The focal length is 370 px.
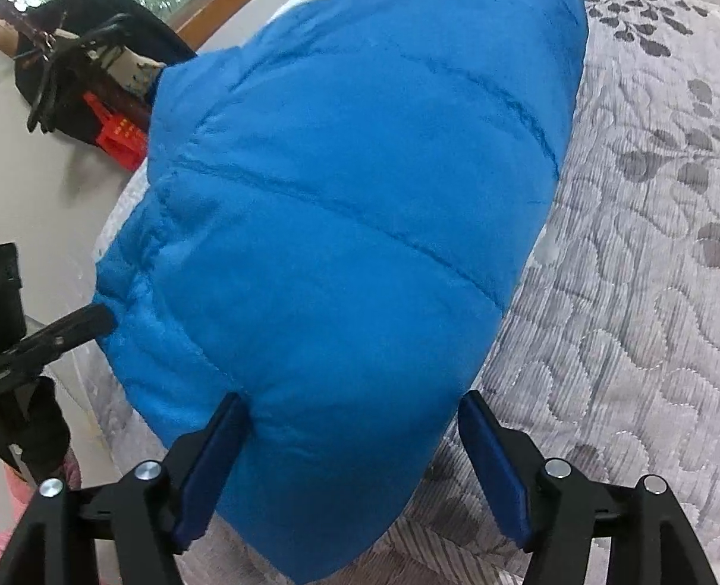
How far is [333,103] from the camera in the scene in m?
0.127

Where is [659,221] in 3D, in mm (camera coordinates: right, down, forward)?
(149, -36, 133)

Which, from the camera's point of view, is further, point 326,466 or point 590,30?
point 590,30

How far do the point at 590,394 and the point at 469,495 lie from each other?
68mm

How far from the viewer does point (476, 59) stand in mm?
125

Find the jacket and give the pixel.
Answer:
[352,204]

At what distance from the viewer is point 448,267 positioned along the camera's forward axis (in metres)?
0.118

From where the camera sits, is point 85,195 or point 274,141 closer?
point 274,141

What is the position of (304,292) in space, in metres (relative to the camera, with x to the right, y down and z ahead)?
(-0.018, 0.000, 0.116)

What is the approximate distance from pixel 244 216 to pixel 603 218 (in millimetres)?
167

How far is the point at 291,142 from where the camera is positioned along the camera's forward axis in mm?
126

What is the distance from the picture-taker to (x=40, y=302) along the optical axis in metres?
1.021

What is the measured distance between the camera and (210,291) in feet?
0.418

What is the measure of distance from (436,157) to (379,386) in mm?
80

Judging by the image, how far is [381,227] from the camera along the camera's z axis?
11.8 centimetres

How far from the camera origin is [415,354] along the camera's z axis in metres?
0.113

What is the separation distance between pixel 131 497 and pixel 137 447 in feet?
0.934

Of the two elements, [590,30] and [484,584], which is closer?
[484,584]
